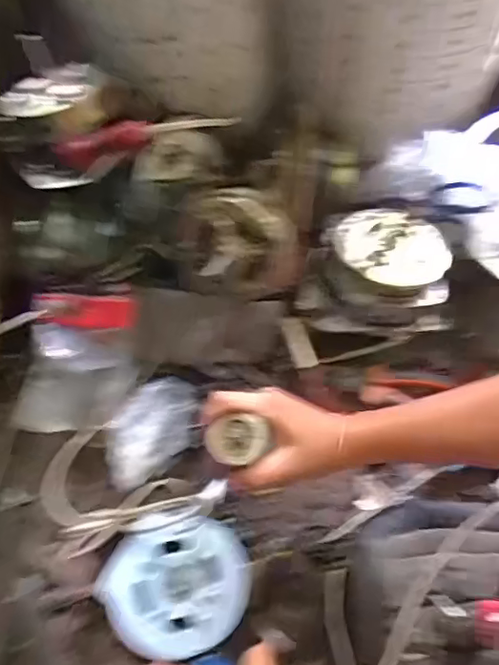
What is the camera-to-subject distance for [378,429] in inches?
17.10

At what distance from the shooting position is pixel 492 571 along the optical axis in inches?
19.69

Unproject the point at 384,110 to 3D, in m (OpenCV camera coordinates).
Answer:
(0.164, -0.265, 0.652)

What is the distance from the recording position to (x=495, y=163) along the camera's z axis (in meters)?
0.596

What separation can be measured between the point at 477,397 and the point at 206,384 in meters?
0.284

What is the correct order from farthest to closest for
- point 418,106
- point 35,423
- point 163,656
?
point 418,106
point 35,423
point 163,656

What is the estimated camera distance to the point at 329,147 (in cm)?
63.3

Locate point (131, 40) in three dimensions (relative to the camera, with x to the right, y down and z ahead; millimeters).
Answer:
(-127, -319, 613)

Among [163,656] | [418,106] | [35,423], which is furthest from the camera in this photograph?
[418,106]

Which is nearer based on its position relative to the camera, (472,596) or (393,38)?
(472,596)

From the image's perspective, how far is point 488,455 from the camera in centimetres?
40.8

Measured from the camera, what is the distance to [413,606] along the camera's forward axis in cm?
49.2

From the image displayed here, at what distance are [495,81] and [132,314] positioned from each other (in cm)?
51.2

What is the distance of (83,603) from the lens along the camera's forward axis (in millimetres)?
510

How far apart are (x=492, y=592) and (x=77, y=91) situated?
63.8cm

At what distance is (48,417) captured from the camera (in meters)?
0.574

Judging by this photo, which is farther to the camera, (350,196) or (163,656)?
(350,196)

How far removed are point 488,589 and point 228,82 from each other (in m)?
0.630

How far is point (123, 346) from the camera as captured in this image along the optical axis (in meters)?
0.609

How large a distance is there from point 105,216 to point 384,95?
0.356m

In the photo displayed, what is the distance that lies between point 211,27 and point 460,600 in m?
0.639

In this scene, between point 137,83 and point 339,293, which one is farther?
point 137,83

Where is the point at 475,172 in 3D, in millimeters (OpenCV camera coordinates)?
(249, -175, 591)
